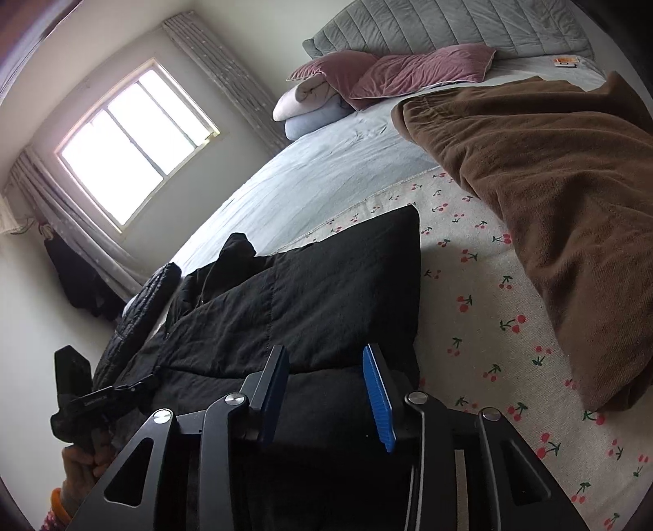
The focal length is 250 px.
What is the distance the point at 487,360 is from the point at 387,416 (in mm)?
94

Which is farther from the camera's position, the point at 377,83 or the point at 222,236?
the point at 377,83

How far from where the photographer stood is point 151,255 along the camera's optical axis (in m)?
1.93

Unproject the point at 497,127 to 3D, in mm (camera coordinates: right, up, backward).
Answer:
(184, 171, -185)

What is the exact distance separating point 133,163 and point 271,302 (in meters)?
2.61

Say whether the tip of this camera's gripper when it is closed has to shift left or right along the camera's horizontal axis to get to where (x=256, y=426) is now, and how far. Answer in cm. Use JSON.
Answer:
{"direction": "left", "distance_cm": 2.3}

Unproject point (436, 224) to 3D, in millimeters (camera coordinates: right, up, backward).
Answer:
(108, 60, -228)

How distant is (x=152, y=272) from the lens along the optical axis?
1.96 metres

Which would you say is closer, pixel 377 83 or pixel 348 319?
pixel 348 319

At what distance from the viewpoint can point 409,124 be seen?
0.32m

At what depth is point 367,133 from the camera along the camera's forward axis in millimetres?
648

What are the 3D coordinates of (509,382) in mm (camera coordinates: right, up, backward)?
(103, -55, -107)

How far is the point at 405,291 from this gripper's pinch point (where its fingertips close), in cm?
6.6

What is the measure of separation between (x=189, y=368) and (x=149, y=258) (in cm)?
230.0

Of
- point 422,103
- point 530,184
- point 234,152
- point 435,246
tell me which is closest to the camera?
point 530,184

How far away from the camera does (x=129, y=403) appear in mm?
244

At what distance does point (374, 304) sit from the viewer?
0.14m

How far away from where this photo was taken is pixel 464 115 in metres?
0.26

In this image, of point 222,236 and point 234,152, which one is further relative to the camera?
point 234,152

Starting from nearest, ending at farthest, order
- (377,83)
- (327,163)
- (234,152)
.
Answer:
(327,163) → (377,83) → (234,152)

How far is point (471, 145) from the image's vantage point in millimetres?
186

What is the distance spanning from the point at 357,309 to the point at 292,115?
60.67 inches

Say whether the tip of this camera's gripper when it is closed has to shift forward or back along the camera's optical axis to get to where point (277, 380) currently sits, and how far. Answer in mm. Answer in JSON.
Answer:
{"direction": "back", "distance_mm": 38}

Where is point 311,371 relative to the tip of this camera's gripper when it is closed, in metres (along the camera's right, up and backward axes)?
(-0.011, -0.015, -0.015)

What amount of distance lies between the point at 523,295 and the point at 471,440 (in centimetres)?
12.1

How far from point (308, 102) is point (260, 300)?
4.168 ft

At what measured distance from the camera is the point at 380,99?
95.7 centimetres
